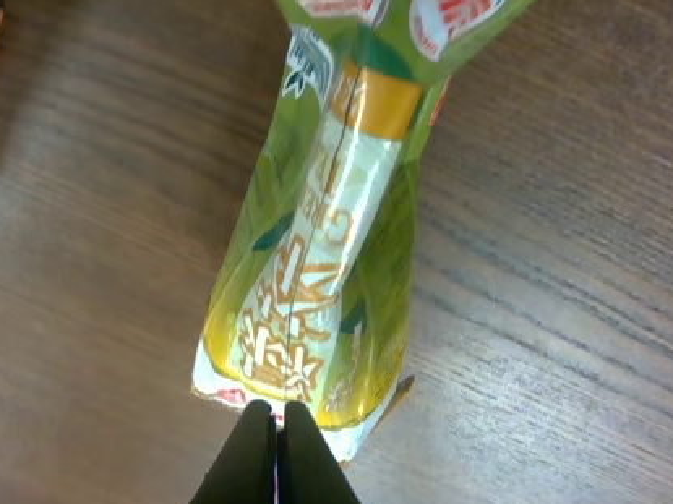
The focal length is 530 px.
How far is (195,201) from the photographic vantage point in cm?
15.9

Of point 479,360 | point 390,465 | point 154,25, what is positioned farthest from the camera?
point 390,465

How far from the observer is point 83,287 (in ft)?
0.577

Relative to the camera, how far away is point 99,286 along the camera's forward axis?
0.175m

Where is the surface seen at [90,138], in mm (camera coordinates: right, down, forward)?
(-75, -34, 150)

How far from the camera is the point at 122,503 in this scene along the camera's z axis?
0.752 ft

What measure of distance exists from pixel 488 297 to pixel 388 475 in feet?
0.285

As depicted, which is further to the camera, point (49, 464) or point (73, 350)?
point (49, 464)

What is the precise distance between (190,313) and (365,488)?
3.98 inches

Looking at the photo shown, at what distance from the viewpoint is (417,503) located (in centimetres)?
21.5

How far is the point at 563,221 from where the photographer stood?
0.515 ft

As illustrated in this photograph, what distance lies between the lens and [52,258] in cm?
17.1

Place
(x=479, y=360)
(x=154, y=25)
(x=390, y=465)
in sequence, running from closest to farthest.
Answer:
(x=154, y=25) → (x=479, y=360) → (x=390, y=465)

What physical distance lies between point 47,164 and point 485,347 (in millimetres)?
152

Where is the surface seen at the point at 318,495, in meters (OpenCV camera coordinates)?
(-0.002, 0.028, 0.063)

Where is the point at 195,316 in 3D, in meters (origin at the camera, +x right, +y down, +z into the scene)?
(-0.049, 0.022, 0.179)

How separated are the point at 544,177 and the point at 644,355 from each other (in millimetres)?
71

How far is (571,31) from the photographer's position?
5.26 inches

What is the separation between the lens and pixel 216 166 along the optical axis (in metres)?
0.153

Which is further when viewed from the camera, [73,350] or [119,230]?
[73,350]

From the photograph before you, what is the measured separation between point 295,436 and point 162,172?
10.4cm

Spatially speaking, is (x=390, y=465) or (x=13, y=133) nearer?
(x=13, y=133)

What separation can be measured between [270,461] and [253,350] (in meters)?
0.038
